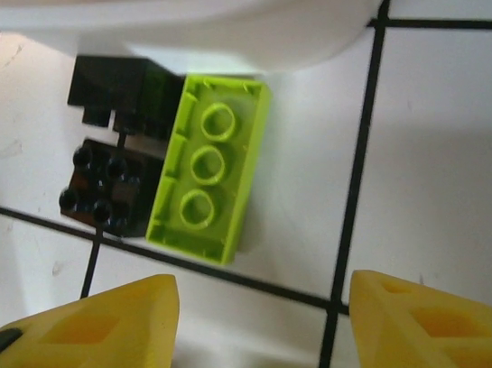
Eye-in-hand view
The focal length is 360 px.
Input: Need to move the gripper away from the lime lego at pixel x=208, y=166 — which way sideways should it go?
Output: right
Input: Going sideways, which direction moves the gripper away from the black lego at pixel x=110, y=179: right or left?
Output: right
